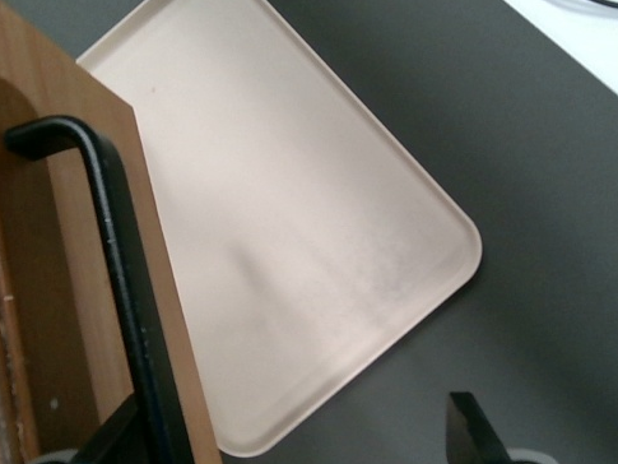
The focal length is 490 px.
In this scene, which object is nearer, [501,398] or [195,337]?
[501,398]

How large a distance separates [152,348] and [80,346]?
0.160ft

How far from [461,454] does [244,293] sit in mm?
311

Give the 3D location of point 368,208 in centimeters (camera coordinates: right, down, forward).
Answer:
(5.0, -2.0, 40.6)

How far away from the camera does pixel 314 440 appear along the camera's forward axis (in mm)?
389

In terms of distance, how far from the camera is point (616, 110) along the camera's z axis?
383 mm

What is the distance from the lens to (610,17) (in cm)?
40.4

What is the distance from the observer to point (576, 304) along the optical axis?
14.50 inches

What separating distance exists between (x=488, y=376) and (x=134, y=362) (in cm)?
31.4

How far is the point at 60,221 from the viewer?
17.6cm

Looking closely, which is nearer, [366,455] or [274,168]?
[366,455]

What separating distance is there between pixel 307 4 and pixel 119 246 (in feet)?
1.229

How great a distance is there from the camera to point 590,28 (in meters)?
0.406

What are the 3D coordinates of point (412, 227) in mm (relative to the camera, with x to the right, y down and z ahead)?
(84, -4, 397)

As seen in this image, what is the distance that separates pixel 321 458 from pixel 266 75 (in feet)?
1.069

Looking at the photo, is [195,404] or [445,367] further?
[445,367]

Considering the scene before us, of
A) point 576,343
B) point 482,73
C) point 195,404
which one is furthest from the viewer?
point 482,73

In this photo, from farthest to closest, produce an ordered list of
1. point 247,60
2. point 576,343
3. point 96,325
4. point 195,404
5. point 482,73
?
point 247,60 → point 482,73 → point 576,343 → point 195,404 → point 96,325

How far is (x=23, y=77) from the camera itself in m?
0.182

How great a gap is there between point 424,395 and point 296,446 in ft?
0.362

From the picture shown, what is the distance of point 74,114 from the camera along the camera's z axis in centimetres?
20.9

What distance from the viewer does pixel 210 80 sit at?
448 millimetres

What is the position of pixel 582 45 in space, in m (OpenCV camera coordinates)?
(0.232, -0.158, 0.405)
